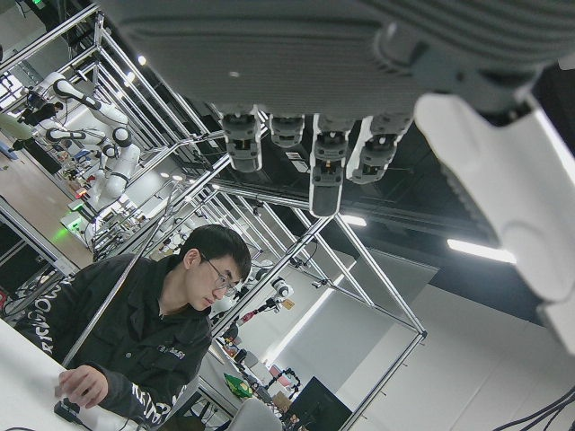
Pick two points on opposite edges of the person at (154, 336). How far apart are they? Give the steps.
Physical size ≈ 45.0 cm
Edge pixels: (117, 256), (180, 391)
Size in pixels = √((180 - 117)² + (391 - 256)²) = 149 px
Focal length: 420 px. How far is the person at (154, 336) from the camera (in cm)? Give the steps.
Distance = focal length × physical size / size in pixels = 420 × 45.0 / 149 = 126.8 cm
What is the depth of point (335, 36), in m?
0.076
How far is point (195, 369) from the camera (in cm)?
128.8
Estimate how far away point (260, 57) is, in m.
0.082
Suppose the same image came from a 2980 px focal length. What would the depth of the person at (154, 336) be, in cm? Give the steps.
Distance = focal length × physical size / size in pixels = 2980 × 45.0 / 149 = 900.0 cm
